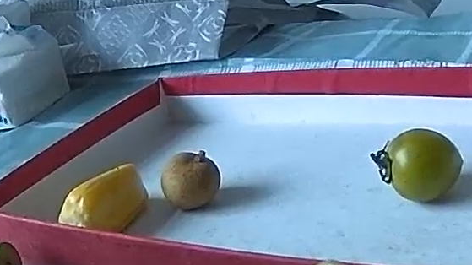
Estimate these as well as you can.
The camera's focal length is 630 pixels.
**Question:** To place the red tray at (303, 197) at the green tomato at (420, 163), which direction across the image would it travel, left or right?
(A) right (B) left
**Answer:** A

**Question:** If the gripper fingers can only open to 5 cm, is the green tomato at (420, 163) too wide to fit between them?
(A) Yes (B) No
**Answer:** B

